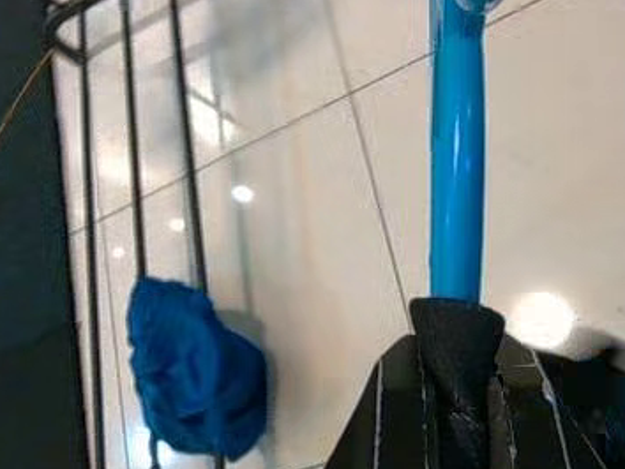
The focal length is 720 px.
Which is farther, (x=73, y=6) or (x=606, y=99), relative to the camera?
(x=73, y=6)

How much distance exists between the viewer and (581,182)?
89.7 centimetres

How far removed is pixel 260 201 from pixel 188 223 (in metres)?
0.148

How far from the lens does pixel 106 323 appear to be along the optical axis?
49.38 inches

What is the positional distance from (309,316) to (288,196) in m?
0.196

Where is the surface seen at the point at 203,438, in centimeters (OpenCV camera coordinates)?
(-14.9, 28.4, 100.1)

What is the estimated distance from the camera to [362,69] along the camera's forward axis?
1116 mm

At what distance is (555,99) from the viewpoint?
0.945m

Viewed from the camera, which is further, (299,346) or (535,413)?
(299,346)

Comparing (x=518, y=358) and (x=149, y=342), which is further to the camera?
(x=149, y=342)

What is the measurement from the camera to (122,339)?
122.4 centimetres

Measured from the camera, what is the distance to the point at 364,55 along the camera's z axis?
112.0 centimetres

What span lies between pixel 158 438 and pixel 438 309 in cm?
99.9

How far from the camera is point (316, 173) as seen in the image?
1104mm

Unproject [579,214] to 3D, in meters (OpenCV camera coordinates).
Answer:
(0.343, -0.027, 0.887)

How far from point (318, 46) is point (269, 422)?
59.7cm

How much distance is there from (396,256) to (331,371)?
18.7 centimetres

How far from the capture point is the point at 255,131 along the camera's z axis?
3.908ft

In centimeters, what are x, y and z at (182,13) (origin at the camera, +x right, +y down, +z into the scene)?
(-23.5, -40.7, 135.7)

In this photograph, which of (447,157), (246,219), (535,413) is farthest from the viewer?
(246,219)

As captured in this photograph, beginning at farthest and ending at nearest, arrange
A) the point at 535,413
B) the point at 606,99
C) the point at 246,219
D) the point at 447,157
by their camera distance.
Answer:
the point at 246,219 → the point at 606,99 → the point at 447,157 → the point at 535,413

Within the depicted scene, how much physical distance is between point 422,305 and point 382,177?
0.957m

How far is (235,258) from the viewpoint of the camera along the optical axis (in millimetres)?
1142
